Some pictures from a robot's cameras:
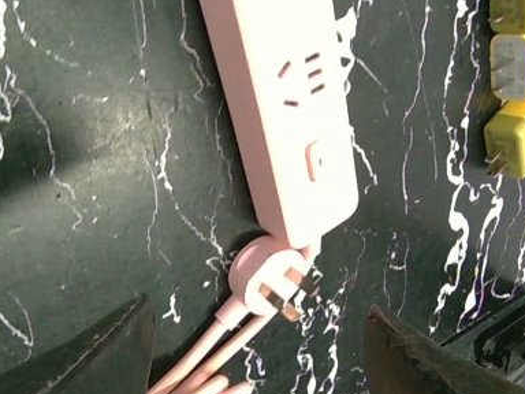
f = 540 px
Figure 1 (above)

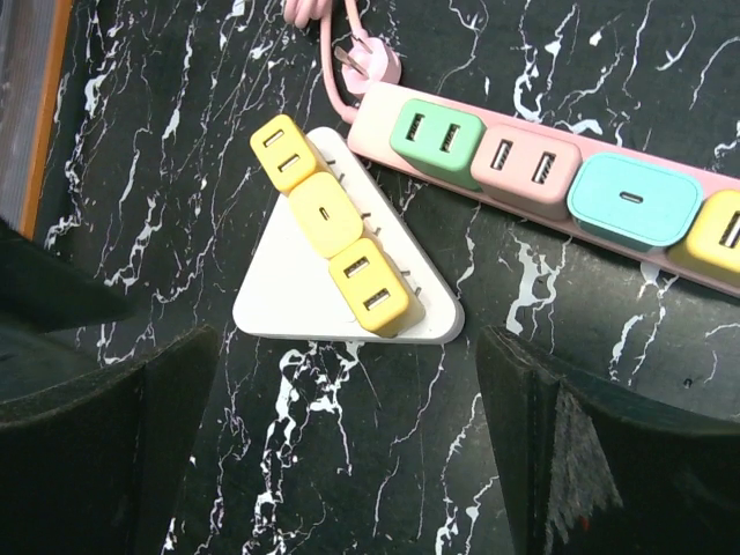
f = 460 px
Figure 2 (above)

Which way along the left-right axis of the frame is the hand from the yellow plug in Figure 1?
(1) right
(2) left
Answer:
2
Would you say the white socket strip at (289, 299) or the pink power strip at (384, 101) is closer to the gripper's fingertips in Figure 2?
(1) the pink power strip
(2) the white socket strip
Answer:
2
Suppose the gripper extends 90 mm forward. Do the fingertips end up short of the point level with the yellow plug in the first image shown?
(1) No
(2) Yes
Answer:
2
